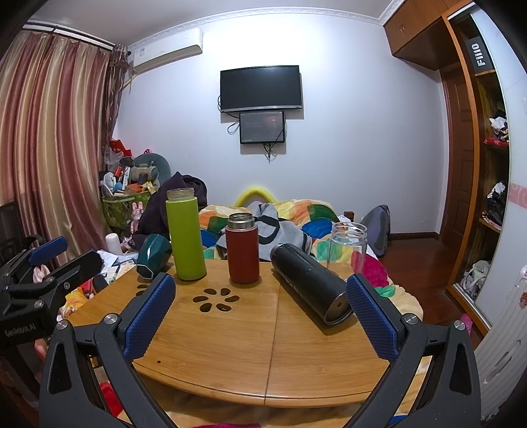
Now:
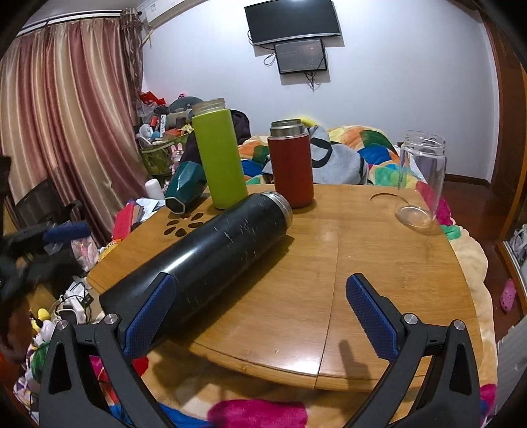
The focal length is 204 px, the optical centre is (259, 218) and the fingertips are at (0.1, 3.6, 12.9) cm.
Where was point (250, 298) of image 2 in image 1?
[214, 349]
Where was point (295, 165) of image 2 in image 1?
[245, 252]
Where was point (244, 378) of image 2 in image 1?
[212, 408]
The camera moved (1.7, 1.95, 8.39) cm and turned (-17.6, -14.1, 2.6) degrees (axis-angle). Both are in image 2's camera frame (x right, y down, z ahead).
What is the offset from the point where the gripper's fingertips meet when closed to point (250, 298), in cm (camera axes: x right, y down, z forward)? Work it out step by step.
In image 1: (214, 349)
Lens distortion: too large to triangulate
Depth ~ 17.9 cm
Right of the camera ~ -0.8 cm
Down from the camera ~ 7.4 cm
Offset = (right, down, depth) - fingertips = (-0.8, 7.4, 17.9) - (0.1, 3.6, 12.9) = (-0.9, 3.8, 5.0) cm
Between the fingers? no
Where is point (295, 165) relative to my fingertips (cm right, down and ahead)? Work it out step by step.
In image 1: (245, 252)
Lens distortion: too large to triangulate
Depth ~ 27.2 cm
Right of the camera ~ 5.0 cm
Down from the camera ~ -7.3 cm
Offset = (right, down, depth) - fingertips = (5.0, -7.3, 27.2) - (0.1, 3.6, 12.9) = (4.9, -10.9, 14.3) cm
Between the fingers? no
